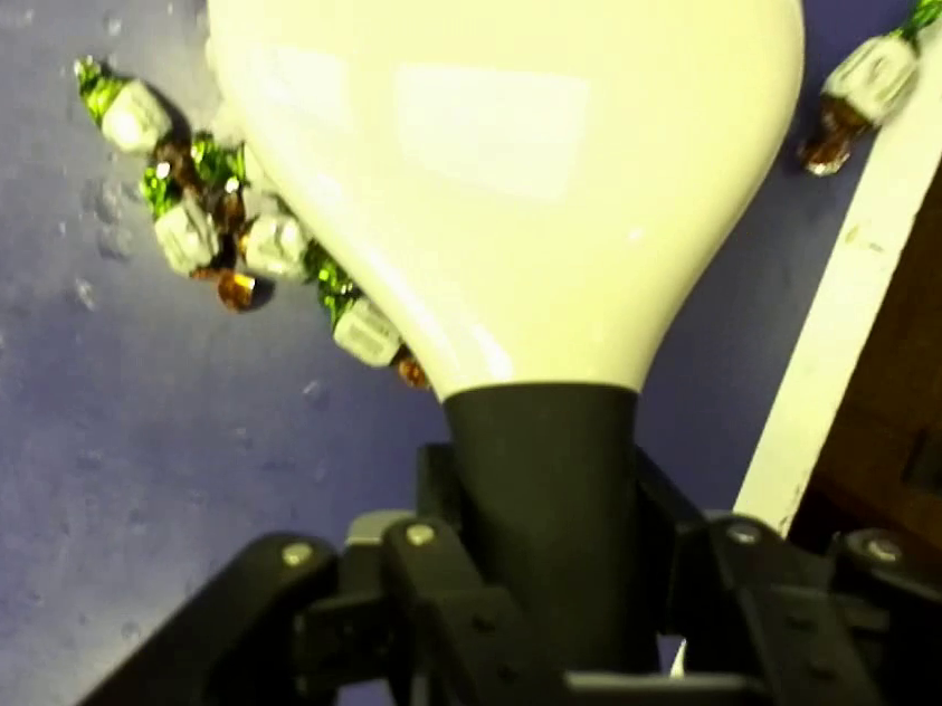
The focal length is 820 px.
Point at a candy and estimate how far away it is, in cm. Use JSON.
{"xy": [125, 107], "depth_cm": 28.1}
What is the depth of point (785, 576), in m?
0.117
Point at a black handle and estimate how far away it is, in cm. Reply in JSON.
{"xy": [542, 437], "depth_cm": 13.9}
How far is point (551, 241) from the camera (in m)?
0.140
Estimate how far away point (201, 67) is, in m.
0.284
